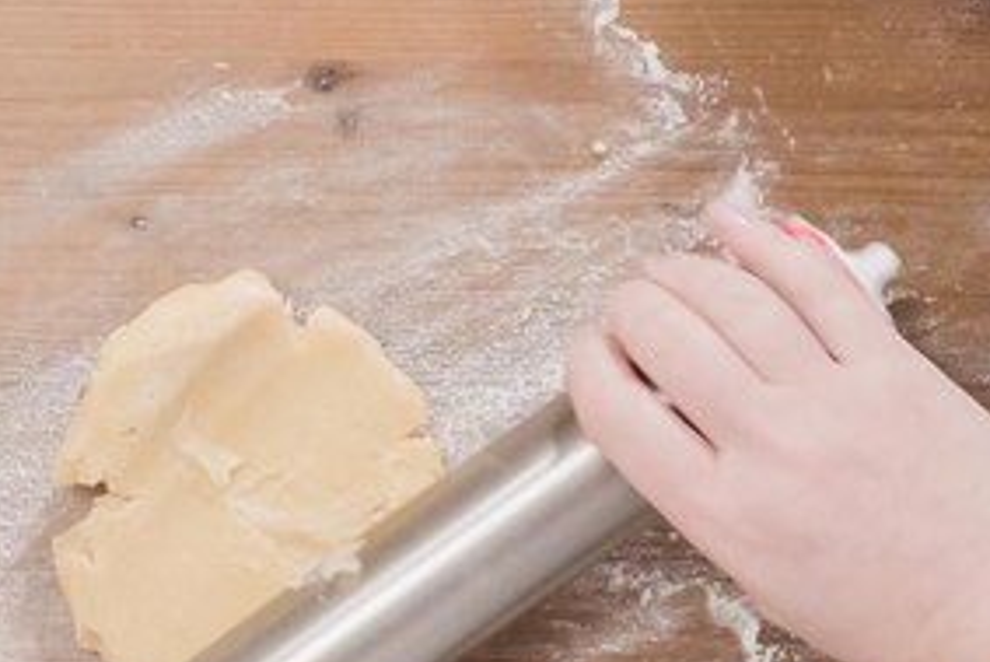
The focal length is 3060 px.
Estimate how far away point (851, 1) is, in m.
0.834
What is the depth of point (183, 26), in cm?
82.8
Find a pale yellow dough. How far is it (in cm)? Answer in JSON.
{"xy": [225, 467], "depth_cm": 80.5}
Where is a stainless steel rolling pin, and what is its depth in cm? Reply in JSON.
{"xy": [369, 632], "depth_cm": 75.9}
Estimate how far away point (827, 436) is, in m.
0.742
